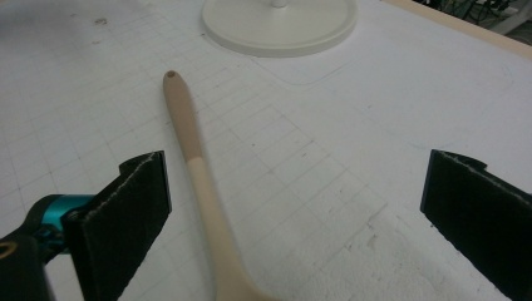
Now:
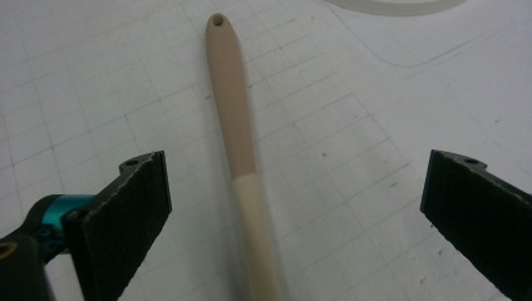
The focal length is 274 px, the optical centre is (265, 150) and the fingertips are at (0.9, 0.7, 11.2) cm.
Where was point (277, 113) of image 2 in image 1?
[218, 125]
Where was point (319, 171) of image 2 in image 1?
[250, 155]
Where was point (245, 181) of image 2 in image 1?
[195, 162]
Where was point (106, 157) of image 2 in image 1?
[93, 172]
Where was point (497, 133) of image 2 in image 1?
[370, 113]
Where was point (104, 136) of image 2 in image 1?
[91, 158]
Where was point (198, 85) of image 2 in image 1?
[160, 117]
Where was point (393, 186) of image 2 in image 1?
[303, 155]
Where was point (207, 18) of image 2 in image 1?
[163, 74]
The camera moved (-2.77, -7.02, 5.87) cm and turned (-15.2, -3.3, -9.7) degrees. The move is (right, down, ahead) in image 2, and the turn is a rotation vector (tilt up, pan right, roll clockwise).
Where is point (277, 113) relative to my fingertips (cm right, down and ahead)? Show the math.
Same point in image 1: (218, 125)
Lens distortion: small
With the camera's turn undone = (218, 125) rotated by (15.2, 3.3, 9.7) degrees = (243, 42)
Parallax in y = 42 - 113 = -71 px
Pixels from centre = 42 - 150 = -108 px
Depth = (focal length · move down - pixels from centre · move ahead) / parallax = (274 · (-7.02) - (-108) · 5.87) / (-71) = (-1923.48 - (-633.96)) / (-71) = -1289.52 / (-71) = 18.2 cm
Right of the camera = (x - centre x) · depth / focal length = (277 - 265) · 18.2 / 274 = 0.8 cm
Down from the camera = (y - centre y) · depth / focal length = (113 - 150) · 18.2 / 274 = -2.5 cm
Offset = (right, down, depth) - fingertips = (0.8, -2.5, 18.2) - (0.9, 0.7, 11.2) = (-0.1, -3.2, 7.0) cm
Would closing now pinch that exact spot? no
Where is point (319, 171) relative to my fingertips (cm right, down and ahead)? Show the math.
Same point in image 1: (250, 155)
Lens distortion: small
With the camera's turn undone = (250, 155) rotated by (15.2, 3.3, 9.7) degrees = (271, 80)
Parallax in y = 80 - 171 = -91 px
Pixels from centre = 80 - 150 = -70 px
Depth = (focal length · move down - pixels from centre · move ahead) / parallax = (274 · (-7.02) - (-70) · 5.87) / (-91) = (-1923.48 - (-410.9)) / (-91) = -1512.58 / (-91) = 16.6 cm
Right of the camera = (x - centre x) · depth / focal length = (319 - 265) · 16.6 / 274 = 3.3 cm
Down from the camera = (y - centre y) · depth / focal length = (171 - 150) · 16.6 / 274 = 1.3 cm
Offset = (right, down, depth) - fingertips = (3.3, 1.3, 16.6) - (0.9, 0.7, 11.2) = (2.4, 0.6, 5.4) cm
Would closing now pinch that exact spot? no
